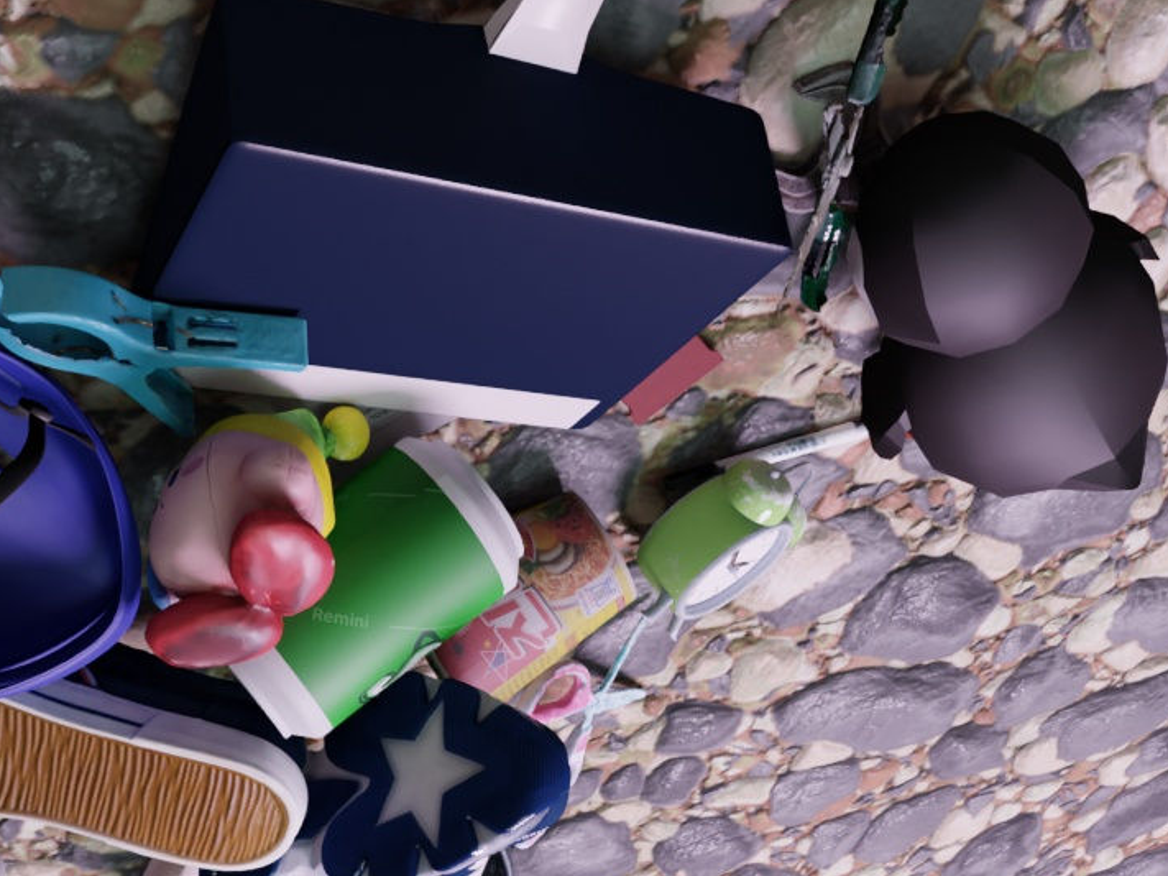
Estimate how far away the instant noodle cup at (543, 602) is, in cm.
78.9
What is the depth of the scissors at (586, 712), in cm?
88.6
